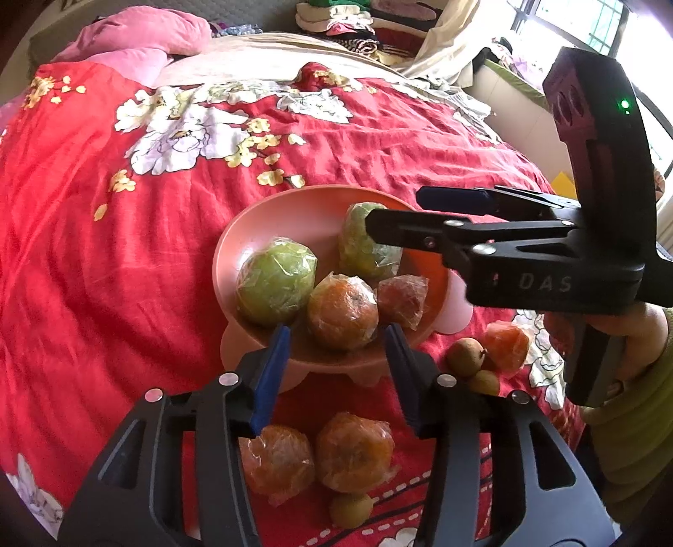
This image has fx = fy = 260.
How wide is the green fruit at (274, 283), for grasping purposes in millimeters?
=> 39mm
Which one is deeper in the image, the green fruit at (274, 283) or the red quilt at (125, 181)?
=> the red quilt
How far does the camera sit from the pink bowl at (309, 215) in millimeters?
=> 187mm
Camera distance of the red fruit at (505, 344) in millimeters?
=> 143mm
